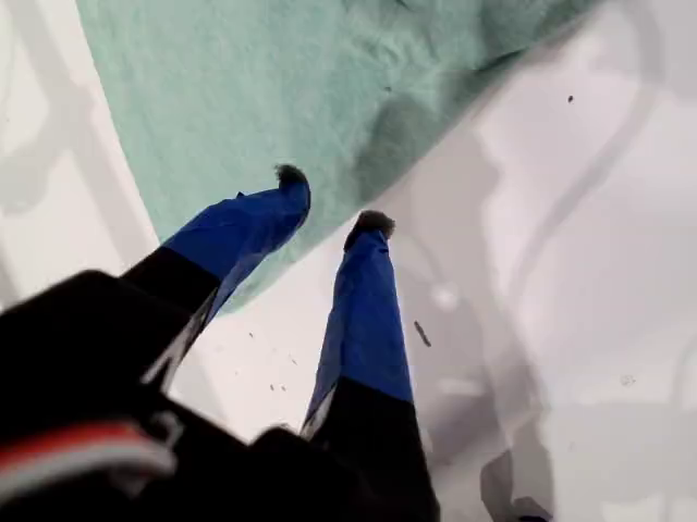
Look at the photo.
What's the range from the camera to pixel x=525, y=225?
Depth: 0.248 m.
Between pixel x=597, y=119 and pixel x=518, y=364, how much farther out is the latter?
0.055 m.
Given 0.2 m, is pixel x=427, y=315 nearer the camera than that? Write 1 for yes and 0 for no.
0
